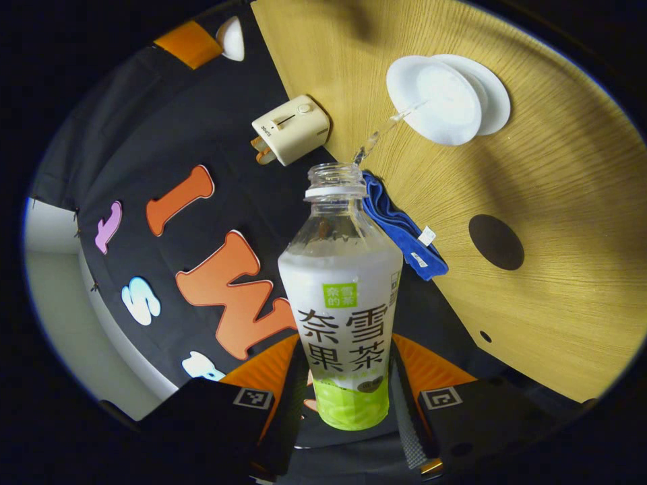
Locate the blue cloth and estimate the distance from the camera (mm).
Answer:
[405,229], 454 mm

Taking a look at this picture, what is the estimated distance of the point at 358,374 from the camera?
0.094 meters

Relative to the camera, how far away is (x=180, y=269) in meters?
0.582

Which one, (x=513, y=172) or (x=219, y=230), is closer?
(x=513, y=172)

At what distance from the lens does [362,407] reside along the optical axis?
0.099 metres

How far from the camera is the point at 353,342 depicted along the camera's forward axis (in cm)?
8.8

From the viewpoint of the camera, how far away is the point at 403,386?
2.78 inches

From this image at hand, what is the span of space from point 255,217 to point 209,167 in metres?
0.244

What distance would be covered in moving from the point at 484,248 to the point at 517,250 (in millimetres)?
69

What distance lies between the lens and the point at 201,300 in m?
0.571

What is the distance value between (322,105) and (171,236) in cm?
64.0

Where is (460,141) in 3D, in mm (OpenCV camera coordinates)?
(96, -84, 116)

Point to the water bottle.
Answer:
(342, 296)

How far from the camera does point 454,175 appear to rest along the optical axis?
0.223 m

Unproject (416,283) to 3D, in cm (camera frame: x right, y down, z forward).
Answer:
(26.7, 13.6, 56.8)

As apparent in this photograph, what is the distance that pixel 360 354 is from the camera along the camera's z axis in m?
0.090

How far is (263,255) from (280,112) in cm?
41.3

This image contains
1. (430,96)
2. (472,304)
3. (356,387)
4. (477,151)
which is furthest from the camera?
(472,304)

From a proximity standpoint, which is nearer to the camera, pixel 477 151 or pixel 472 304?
pixel 477 151
